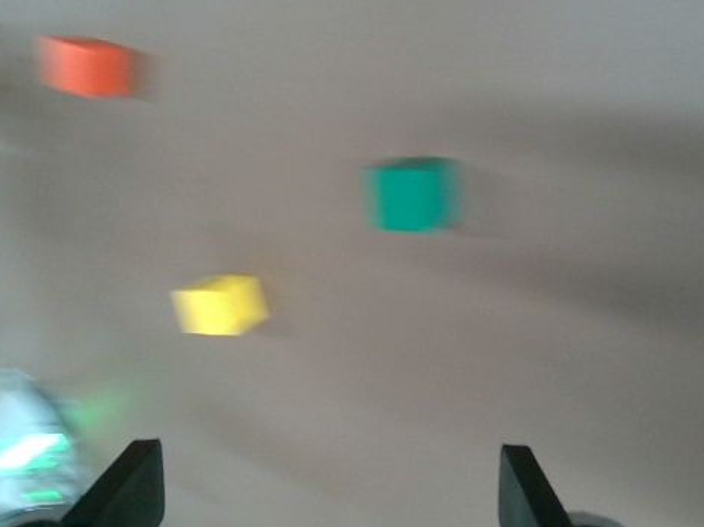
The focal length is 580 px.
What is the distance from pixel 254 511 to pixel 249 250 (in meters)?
0.364

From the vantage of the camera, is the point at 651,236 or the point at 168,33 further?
the point at 168,33

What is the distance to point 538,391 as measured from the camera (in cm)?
48.1

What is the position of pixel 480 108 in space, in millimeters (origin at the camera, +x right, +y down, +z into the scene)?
(98, -117, 427)

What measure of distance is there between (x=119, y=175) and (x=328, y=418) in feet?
1.191

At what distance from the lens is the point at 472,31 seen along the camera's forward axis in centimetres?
41.1

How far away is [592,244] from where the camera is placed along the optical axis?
419mm

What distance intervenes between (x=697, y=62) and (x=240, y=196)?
40.7cm

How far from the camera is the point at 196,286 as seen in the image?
601 mm

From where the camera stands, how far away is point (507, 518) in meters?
0.140

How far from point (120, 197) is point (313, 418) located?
13.30 inches

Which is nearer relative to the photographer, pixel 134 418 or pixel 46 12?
pixel 46 12

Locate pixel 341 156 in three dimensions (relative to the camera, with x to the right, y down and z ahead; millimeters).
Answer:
(-9, -95, 504)

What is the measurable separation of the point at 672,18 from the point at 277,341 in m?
0.459

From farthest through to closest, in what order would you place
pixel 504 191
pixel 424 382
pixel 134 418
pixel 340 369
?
pixel 134 418, pixel 340 369, pixel 424 382, pixel 504 191

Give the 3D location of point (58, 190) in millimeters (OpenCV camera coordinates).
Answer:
(-371, -93, 734)

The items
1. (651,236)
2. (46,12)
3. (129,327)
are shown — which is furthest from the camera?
(129,327)

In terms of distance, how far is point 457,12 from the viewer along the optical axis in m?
0.412

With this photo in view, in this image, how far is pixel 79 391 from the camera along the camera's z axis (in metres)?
0.873

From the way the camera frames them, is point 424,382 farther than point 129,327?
No

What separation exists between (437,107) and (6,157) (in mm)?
619

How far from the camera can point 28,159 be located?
0.746 metres

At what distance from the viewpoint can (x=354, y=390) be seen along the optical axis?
587 mm
